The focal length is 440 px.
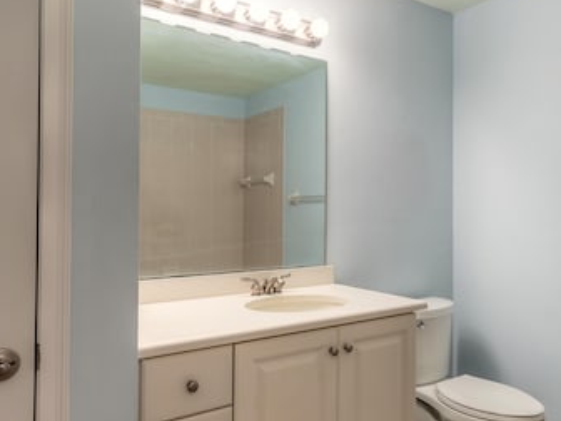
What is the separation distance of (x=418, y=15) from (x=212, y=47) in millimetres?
1210

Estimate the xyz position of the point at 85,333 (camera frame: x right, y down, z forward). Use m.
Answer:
(-0.42, 0.27, 1.03)

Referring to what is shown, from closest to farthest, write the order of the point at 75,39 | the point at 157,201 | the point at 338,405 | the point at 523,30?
the point at 75,39
the point at 338,405
the point at 157,201
the point at 523,30

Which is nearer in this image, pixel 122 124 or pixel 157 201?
pixel 122 124

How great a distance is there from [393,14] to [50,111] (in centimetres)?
180

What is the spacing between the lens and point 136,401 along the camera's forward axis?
1.09 m

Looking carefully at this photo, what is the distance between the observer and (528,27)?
2065mm

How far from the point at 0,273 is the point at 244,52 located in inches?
49.0

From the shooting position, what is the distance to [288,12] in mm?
1856

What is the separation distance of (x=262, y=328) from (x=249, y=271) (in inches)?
24.4

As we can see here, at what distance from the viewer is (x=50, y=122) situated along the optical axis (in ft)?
3.33

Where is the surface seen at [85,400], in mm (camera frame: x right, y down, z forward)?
(-418, 416, 1031)

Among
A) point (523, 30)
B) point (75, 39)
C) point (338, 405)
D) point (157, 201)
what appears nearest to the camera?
point (75, 39)

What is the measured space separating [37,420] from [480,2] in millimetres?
2591

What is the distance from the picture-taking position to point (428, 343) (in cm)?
202

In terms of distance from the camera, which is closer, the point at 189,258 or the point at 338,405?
the point at 338,405

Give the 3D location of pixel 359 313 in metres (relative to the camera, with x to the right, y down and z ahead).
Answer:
(0.27, 0.34, 1.43)

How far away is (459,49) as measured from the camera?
94.8 inches

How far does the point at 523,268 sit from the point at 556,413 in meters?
0.69

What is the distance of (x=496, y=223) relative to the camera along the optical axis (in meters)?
2.23

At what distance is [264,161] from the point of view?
1.92 metres

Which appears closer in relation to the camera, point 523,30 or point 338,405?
point 338,405

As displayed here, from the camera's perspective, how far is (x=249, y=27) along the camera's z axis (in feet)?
6.00
